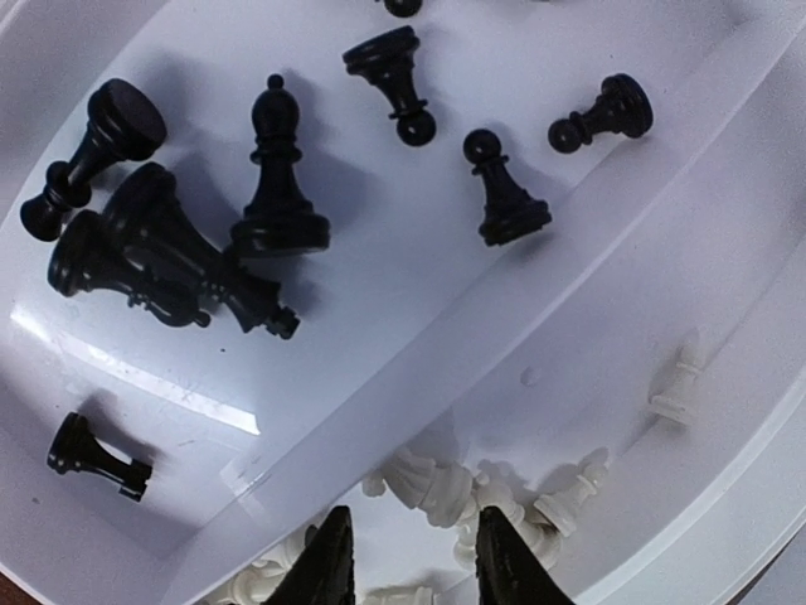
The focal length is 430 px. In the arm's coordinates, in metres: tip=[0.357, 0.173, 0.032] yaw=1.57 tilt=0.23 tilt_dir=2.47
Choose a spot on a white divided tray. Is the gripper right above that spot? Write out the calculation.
White divided tray: pixel (577, 340)
Spot straight below the gripper: (411, 508)
Offset right in the picture ≈ 0.047 m
Offset up in the picture ≈ 0.039 m
Picture right, in the arm's axes = (cos(yaw), sin(yaw)) = (cos(1.57), sin(1.57)) = (0.001, 1.000)
Picture up, in the arm's axes = (-sin(yaw), cos(yaw)) = (-1.000, 0.001)
Move = offset right × picture right + offset up × picture up = 0.047 × (0.001, 1.000) + 0.039 × (-1.000, 0.001) = (-0.039, 0.047) m
Target = tip + move = (0.357, 0.173) + (-0.039, 0.047) = (0.318, 0.220) m
Distance to move = √((-0.039)² + 0.047²) = 0.061 m
Lined up (within 0.02 m)? 0.061 ≥ 0.02, so no
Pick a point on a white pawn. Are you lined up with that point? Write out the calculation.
White pawn: pixel (673, 403)
Spot straight below the gripper: (411, 508)
Offset right in the picture ≈ 0.078 m
Offset up in the picture ≈ 0.019 m
Picture right, in the arm's axes = (cos(yaw), sin(yaw)) = (cos(1.57), sin(1.57)) = (0.001, 1.000)
Picture up, in the arm's axes = (-sin(yaw), cos(yaw)) = (-1.000, 0.001)
Move = offset right × picture right + offset up × picture up = 0.078 × (0.001, 1.000) + 0.019 × (-1.000, 0.001) = (-0.019, 0.078) m
Target = tip + move = (0.357, 0.173) + (-0.019, 0.078) = (0.338, 0.251) m
Distance to move = √((-0.019)² + 0.078²) = 0.080 m
Lined up (within 0.02 m)? 0.080 ≥ 0.02, so no
